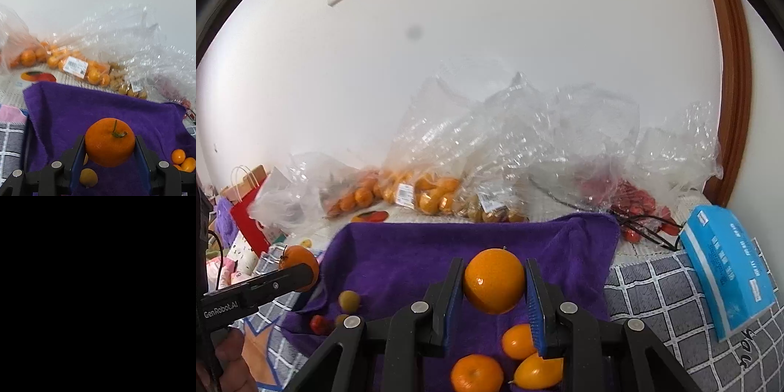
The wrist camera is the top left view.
- How wide is the round stemmed orange tangerine near [110, 142] where the fingers would close on it (inches)?
- Roughly 1.6 in.
